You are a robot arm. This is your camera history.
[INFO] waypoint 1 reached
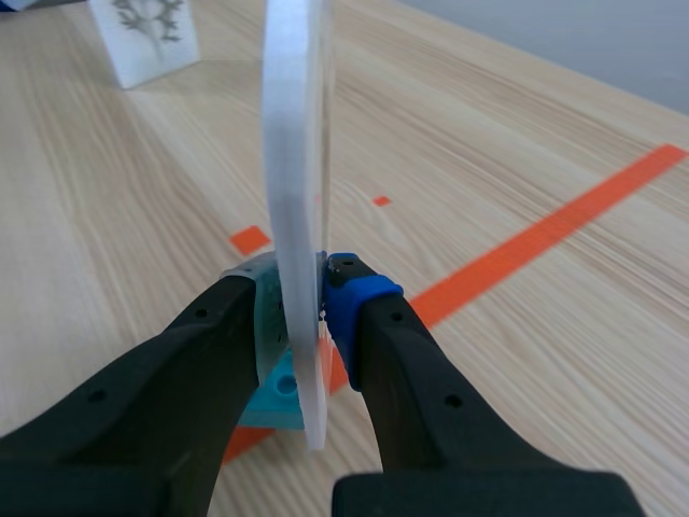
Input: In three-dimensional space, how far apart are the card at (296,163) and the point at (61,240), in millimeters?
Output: 257 millimeters.
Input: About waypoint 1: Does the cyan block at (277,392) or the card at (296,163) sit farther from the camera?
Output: The cyan block.
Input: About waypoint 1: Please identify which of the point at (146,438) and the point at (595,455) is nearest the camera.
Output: The point at (146,438).
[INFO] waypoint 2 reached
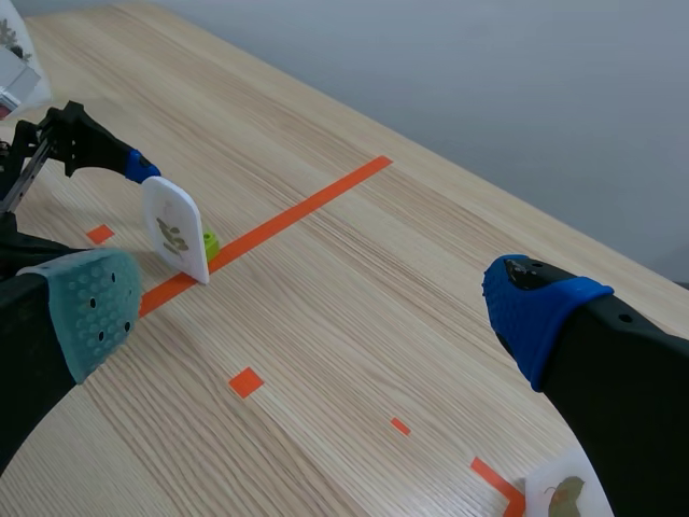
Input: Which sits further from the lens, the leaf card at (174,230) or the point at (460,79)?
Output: The point at (460,79).
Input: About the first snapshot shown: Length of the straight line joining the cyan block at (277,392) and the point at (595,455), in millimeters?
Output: 136 millimeters.
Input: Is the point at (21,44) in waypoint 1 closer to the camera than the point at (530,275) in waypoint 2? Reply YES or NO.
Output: NO.
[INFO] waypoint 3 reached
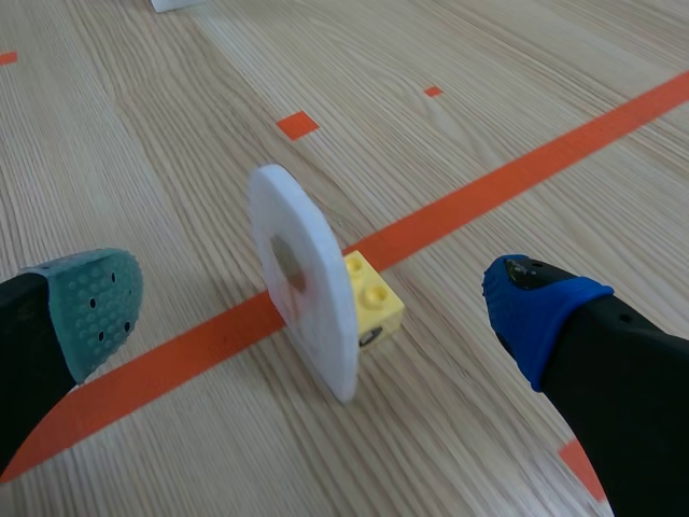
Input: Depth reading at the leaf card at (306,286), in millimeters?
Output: 122 millimeters.
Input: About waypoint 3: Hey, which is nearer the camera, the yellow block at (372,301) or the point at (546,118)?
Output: The yellow block at (372,301).
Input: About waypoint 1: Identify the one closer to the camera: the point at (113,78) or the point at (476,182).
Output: The point at (476,182).
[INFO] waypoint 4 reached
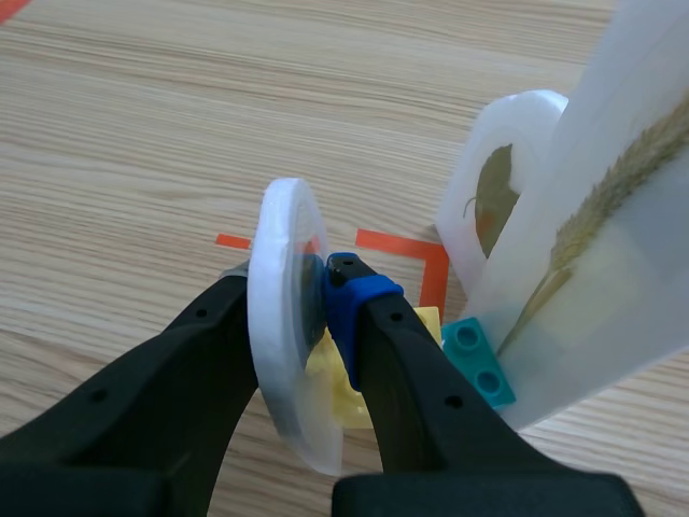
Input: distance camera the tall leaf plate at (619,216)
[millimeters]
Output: 85 millimeters.
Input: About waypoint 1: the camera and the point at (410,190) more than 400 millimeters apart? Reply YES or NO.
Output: NO.
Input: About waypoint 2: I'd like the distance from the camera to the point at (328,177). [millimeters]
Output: 506 millimeters.
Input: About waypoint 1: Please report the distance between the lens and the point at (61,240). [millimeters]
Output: 256 millimeters.
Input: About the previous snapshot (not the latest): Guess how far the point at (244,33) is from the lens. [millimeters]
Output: 312 millimeters.
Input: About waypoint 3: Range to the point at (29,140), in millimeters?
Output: 243 millimeters.
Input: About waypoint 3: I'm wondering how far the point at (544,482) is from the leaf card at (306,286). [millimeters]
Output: 106 millimeters.
